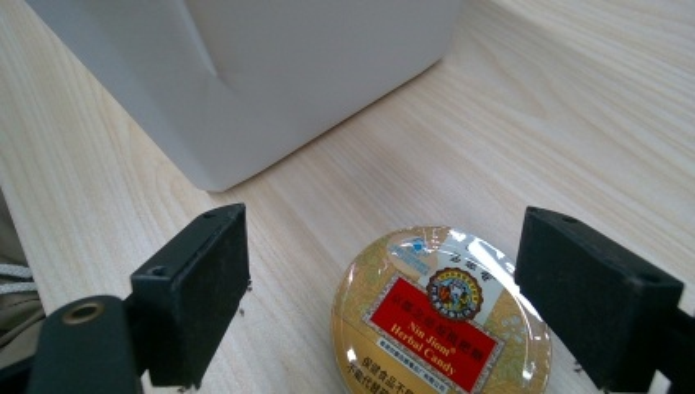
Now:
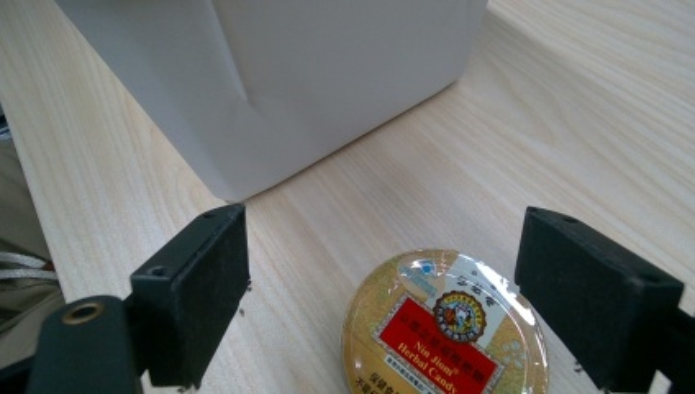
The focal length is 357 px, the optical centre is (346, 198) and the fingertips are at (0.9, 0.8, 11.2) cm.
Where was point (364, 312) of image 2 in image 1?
[354, 295]
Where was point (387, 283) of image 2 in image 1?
[377, 263]
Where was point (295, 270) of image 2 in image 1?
[282, 258]
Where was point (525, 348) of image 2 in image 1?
[525, 323]
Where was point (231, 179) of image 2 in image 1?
[212, 169]
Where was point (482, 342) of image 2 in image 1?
[479, 318]
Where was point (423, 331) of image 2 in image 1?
[417, 311]
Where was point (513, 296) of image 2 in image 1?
[511, 270]
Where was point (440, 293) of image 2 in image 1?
[433, 270]
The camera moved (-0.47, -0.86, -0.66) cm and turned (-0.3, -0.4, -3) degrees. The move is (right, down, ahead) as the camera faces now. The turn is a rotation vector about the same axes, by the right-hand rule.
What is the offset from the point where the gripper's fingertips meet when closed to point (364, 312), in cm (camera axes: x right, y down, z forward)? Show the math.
Same point in image 1: (354, 295)
Lens distortion: small
With the camera's turn undone = (354, 295) rotated by (0.3, 0.4, 3) degrees = (351, 293)
Disparity in y = 293 - 312 = -19 px
Pixels from centre = 293 - 198 = 95 px
Depth = (focal length × move down - pixels from centre × move ahead) / disparity = (357 × (-0.86) - 95 × (-0.66)) / (-19) = (-307.02 - (-62.7)) / (-19) = -244.32 / (-19) = 12.9 cm
Right of the camera = (x - centre x) × depth / focal length = (364 - 346) × 12.9 / 357 = 0.7 cm
Down from the camera = (y - centre y) × depth / focal length = (312 - 198) × 12.9 / 357 = 4.1 cm
Offset = (right, down, depth) - fingertips = (0.7, 4.1, 12.9) - (0.9, 0.8, 11.2) = (-0.2, 3.3, 1.7) cm
Between the fingers? no
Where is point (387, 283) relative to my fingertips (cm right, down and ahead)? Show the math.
Same point in image 1: (377, 263)
Lens distortion: small
With the camera's turn undone = (377, 263) rotated by (0.3, 0.4, 3) degrees = (376, 263)
Disparity in y = 263 - 283 = -20 px
Pixels from centre = 263 - 198 = 65 px
Depth = (focal length × move down - pixels from centre × move ahead) / disparity = (357 × (-0.86) - 65 × (-0.66)) / (-20) = (-307.02 - (-42.9)) / (-20) = -264.12 / (-20) = 13.2 cm
Right of the camera = (x - centre x) × depth / focal length = (387 - 346) × 13.2 / 357 = 1.5 cm
Down from the camera = (y - centre y) × depth / focal length = (283 - 198) × 13.2 / 357 = 3.1 cm
Offset = (right, down, depth) - fingertips = (1.5, 3.1, 13.2) - (0.9, 0.8, 11.2) = (0.6, 2.3, 2.0) cm
Between the fingers? no
